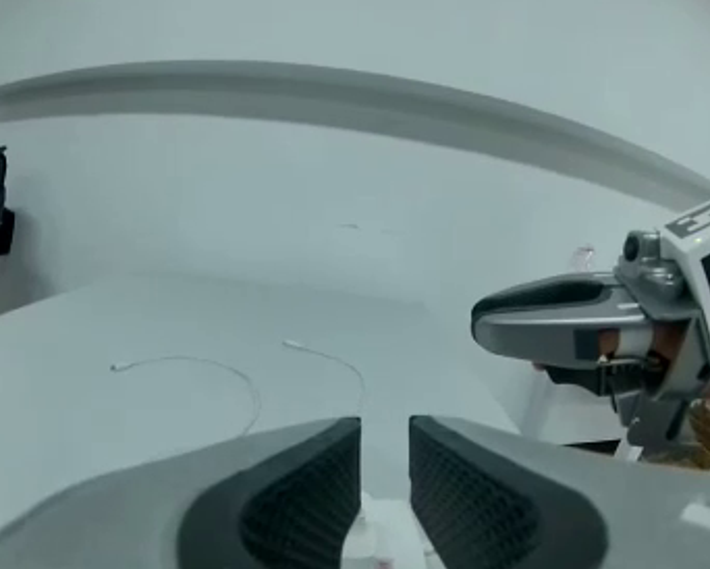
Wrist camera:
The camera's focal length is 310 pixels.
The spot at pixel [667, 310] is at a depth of 11.9 centimeters.
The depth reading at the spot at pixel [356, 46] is 84.7 centimeters.
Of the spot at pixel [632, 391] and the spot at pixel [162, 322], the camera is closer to the spot at pixel [632, 391].
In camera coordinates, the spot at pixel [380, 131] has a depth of 104.6 centimeters.
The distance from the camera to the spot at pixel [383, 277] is 116.1 centimeters.
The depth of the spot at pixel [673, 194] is 98.3 centimeters.
